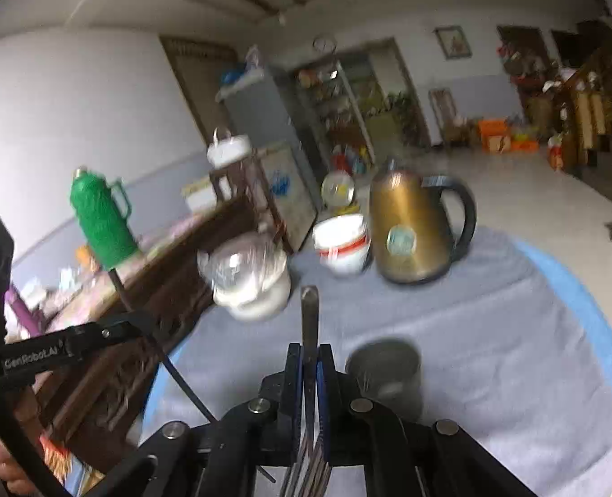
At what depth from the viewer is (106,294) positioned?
0.545 m

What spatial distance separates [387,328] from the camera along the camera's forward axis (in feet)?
1.414

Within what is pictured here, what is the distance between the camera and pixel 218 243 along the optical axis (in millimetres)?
871

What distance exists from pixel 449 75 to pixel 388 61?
105.1 cm

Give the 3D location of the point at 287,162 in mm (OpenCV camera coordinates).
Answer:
(-175, -814, 2540)

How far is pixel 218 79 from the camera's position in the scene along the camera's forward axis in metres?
2.818

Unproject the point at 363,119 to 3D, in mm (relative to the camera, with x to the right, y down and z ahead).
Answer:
(1012, -2318, 4480)

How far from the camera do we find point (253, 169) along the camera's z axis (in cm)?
168.4

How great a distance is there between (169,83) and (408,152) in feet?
12.699

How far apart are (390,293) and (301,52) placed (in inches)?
185.80

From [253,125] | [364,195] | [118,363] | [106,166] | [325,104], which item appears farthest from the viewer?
[325,104]

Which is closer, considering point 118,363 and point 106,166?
point 118,363

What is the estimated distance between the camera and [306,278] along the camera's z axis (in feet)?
2.234

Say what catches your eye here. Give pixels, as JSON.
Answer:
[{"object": "chopstick", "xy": [308, 312]}]

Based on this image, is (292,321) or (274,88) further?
(274,88)

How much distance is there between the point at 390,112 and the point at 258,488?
16.759 feet

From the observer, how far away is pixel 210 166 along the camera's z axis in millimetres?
2484

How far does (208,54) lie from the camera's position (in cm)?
269.4
